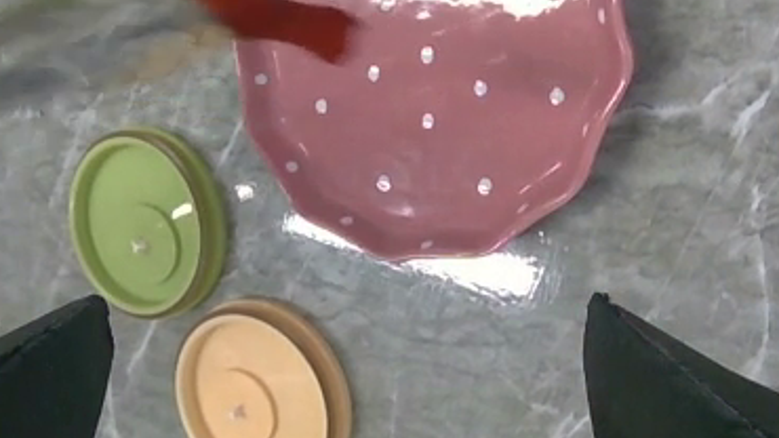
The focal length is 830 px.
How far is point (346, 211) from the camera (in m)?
0.409
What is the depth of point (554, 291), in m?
0.377
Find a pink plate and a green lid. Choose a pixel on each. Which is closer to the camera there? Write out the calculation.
Pink plate: at (455, 125), depth ≈ 37.8 cm
Green lid: at (148, 213), depth ≈ 47.8 cm
Comparison: 37.8 < 47.8
Answer: pink plate
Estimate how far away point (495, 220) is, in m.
0.372
